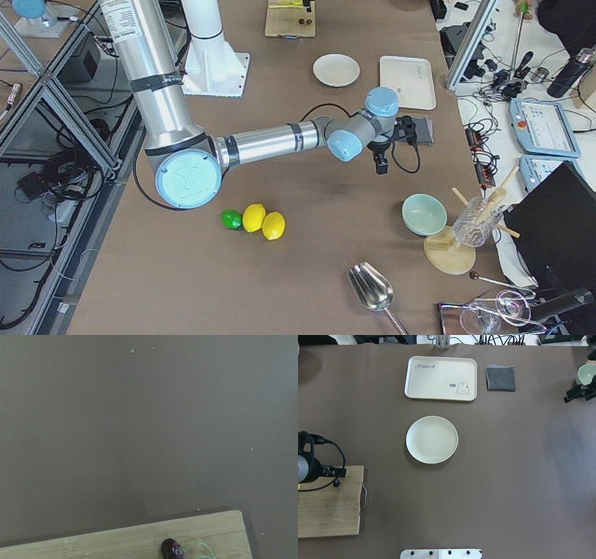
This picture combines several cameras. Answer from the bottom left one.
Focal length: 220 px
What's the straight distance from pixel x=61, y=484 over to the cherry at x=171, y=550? Roughly 15.0 cm
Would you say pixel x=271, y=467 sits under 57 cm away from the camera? Yes
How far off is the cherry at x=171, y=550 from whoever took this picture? Roughly 21.1 cm
